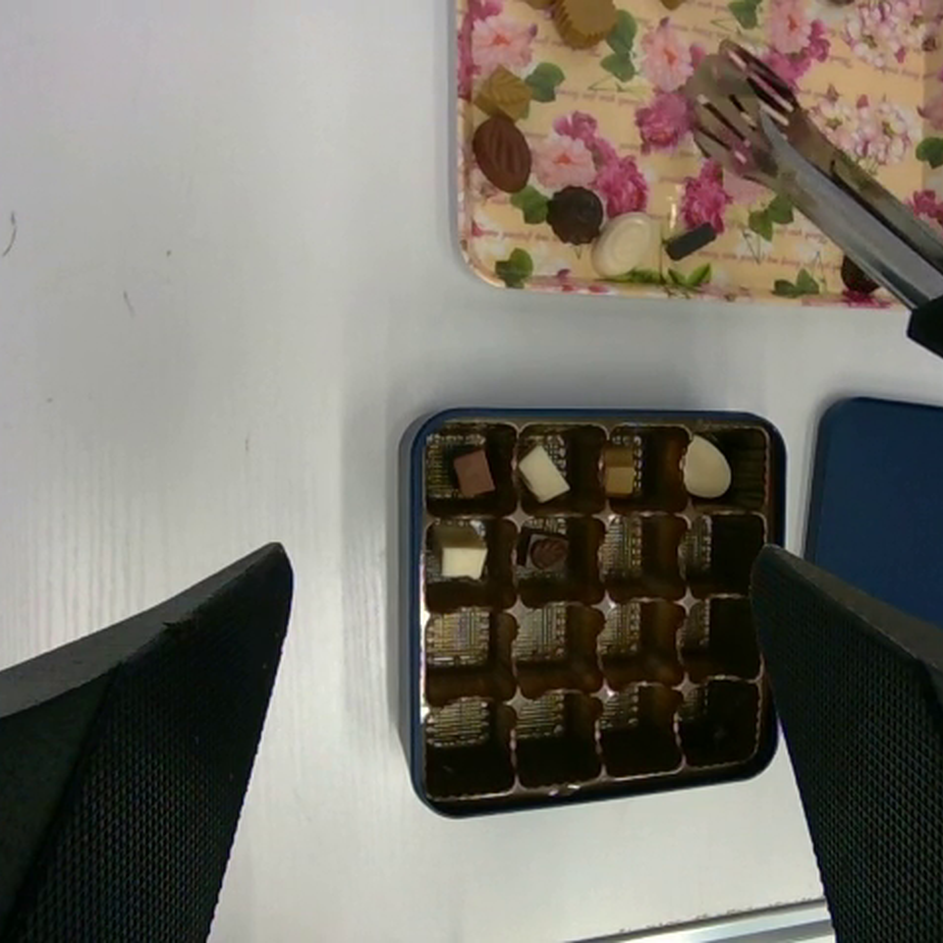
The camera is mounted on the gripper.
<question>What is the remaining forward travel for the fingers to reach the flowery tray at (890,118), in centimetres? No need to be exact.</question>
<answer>36 cm</answer>
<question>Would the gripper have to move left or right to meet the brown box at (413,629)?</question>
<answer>Left</answer>
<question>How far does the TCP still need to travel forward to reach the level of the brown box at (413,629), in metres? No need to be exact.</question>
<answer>0.08 m</answer>
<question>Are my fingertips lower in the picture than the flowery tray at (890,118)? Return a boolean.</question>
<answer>True</answer>
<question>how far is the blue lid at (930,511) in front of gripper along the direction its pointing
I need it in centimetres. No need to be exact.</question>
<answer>20 cm</answer>
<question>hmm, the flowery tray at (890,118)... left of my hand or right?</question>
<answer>Right</answer>
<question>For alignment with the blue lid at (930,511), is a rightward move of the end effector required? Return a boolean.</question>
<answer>True</answer>
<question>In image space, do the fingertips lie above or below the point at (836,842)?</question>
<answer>Above</answer>
